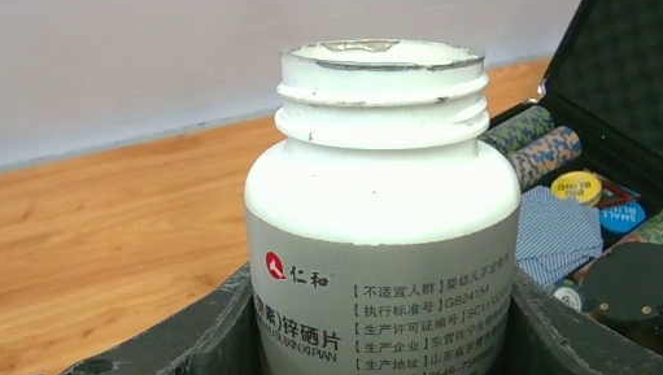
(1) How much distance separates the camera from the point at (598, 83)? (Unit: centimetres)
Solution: It's 58.7 centimetres away.
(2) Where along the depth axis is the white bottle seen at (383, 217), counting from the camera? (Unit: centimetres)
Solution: Its depth is about 8.4 centimetres.
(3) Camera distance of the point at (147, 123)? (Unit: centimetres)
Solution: That's 74.1 centimetres.
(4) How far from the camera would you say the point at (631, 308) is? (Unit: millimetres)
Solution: Approximately 271 millimetres.
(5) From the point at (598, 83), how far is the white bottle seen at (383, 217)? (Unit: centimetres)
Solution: Roughly 58.9 centimetres.
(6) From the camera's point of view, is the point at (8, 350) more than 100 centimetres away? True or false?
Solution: false
